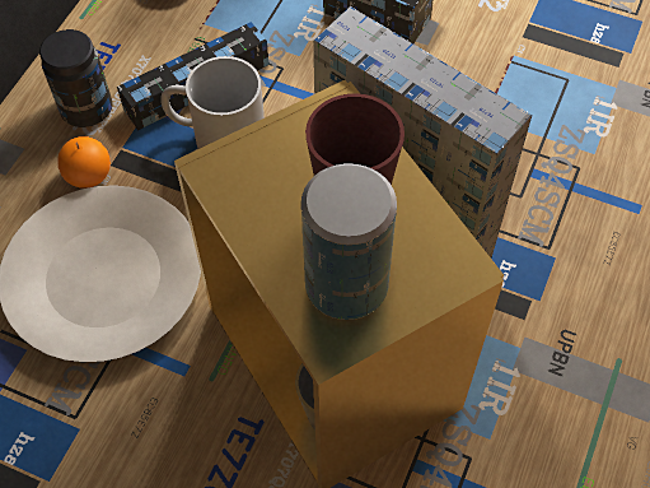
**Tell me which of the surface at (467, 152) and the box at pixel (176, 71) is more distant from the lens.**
The box at pixel (176, 71).

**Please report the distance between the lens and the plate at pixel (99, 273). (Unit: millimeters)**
1089 mm.

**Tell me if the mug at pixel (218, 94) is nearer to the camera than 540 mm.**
No.

